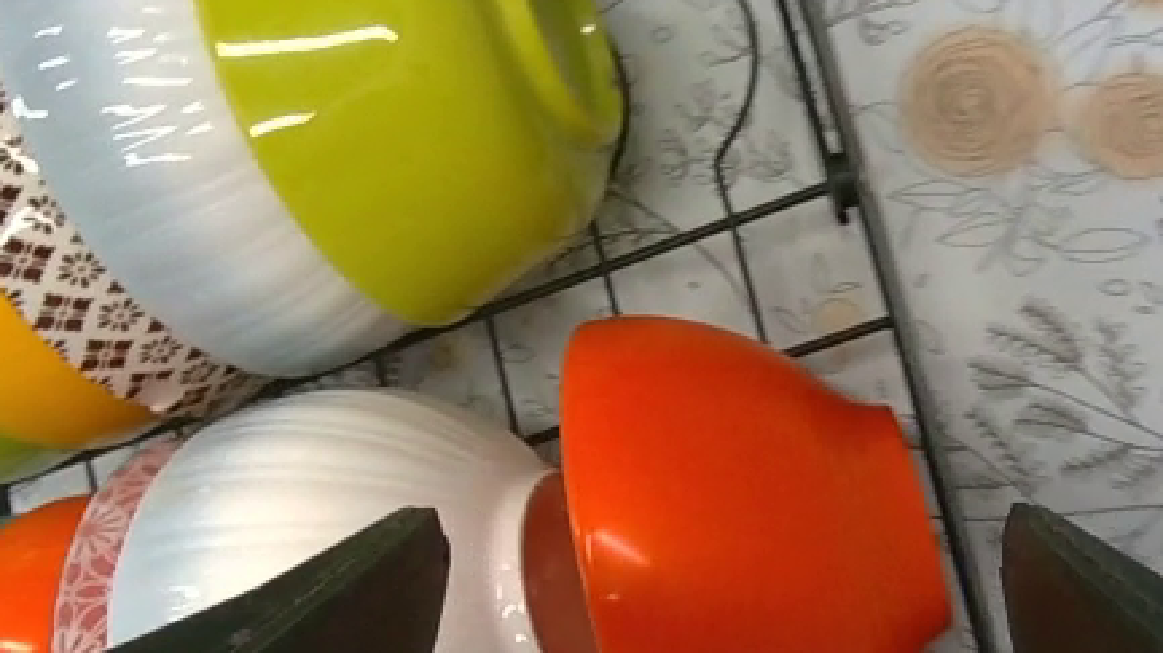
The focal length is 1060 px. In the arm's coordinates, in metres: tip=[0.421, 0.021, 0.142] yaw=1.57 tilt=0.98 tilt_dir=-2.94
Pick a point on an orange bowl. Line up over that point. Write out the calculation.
Orange bowl: at (758, 557)
Where the gripper would land: (761, 525)
Gap right in the picture ~ 0.000 m
Gap up in the picture ~ -0.005 m
Picture right, in the arm's axes = (cos(yaw), sin(yaw)) = (cos(1.57), sin(1.57)) = (0.001, 1.000)
Picture up, in the arm's axes = (-sin(yaw), cos(yaw)) = (-1.000, 0.001)
Move = gap right * picture right + gap up * picture up = 0.000 * (0.001, 1.000) + (-0.005) * (-1.000, 0.001) = (0.005, 0.000) m
Target = tip + move = (0.421, 0.021) + (0.005, 0.000) = (0.426, 0.021) m
Distance to move = sqrt(0.005**2 + 0.000**2) = 0.005 m
Lined up before the move (within 0.02 m)? 0.005 < 0.02, so yes
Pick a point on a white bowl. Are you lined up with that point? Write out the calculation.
White bowl: at (135, 141)
Where the gripper would land: (761, 525)
Gap right in the picture ~ -0.115 m
Gap up in the picture ~ 0.069 m
Picture right, in the arm's axes = (cos(yaw), sin(yaw)) = (cos(1.57), sin(1.57)) = (0.001, 1.000)
Picture up, in the arm's axes = (-sin(yaw), cos(yaw)) = (-1.000, 0.001)
Move = gap right * picture right + gap up * picture up = -0.115 * (0.001, 1.000) + 0.069 * (-1.000, 0.001) = (-0.069, -0.115) m
Target = tip + move = (0.421, 0.021) + (-0.069, -0.115) = (0.352, -0.094) m
Distance to move = sqrt((-0.069)**2 + (-0.115)**2) = 0.134 m
Lined up (within 0.02 m)? 0.134 >= 0.02, so no
